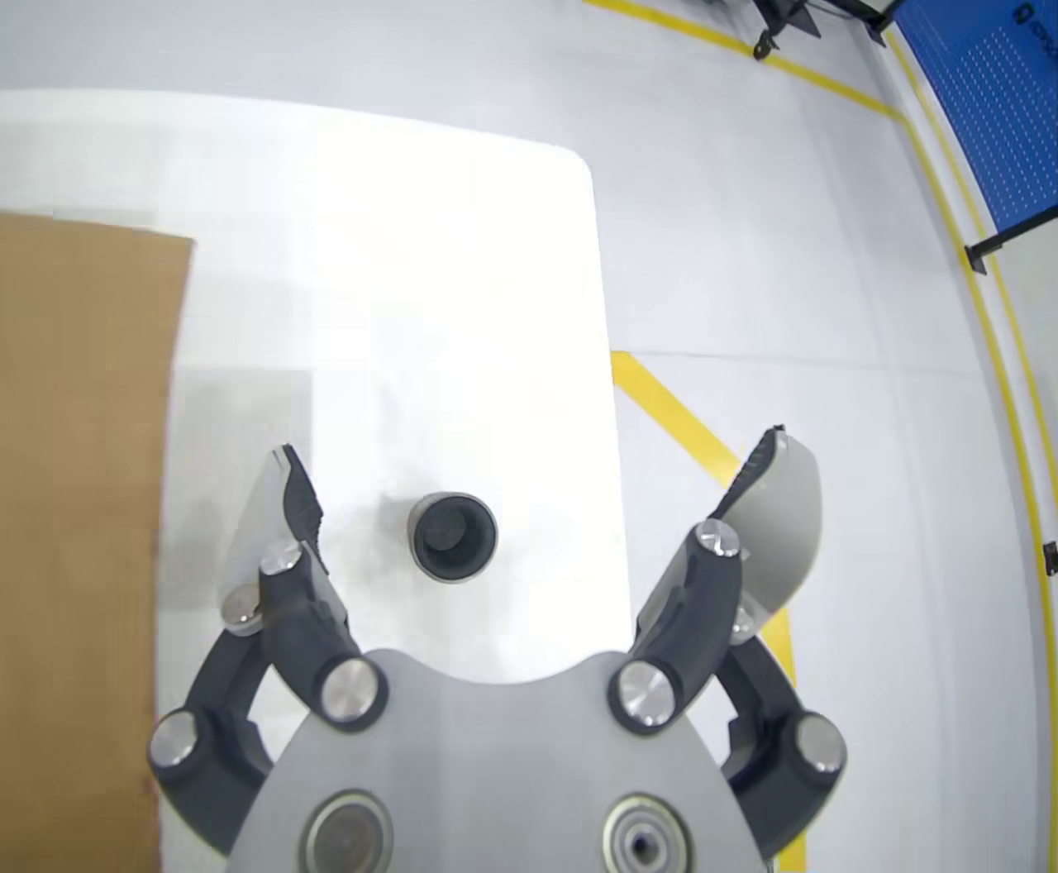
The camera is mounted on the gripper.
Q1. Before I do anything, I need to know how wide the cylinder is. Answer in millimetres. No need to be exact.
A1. 51 millimetres

